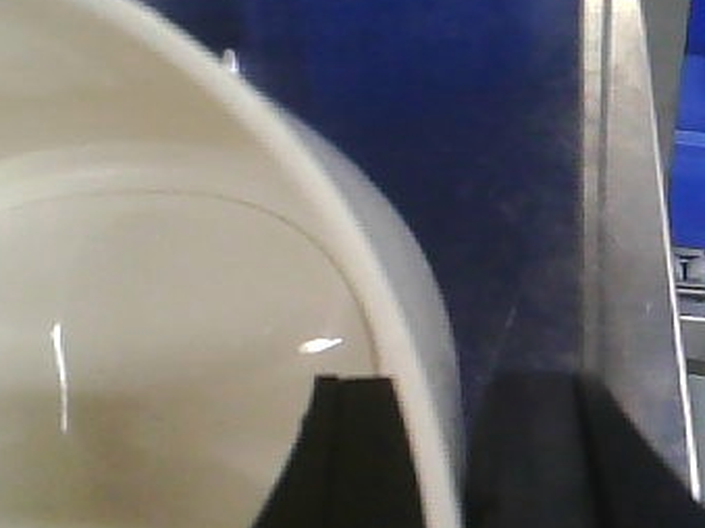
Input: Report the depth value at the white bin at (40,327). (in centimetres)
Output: 18.5 cm
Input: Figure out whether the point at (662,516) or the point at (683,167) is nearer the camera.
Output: The point at (662,516)
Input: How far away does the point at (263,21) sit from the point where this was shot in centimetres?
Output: 44.8 cm
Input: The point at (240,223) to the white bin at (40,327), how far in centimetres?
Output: 4.0 cm
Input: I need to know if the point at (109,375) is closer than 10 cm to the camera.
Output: No
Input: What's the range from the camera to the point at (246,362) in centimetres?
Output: 17.7 cm
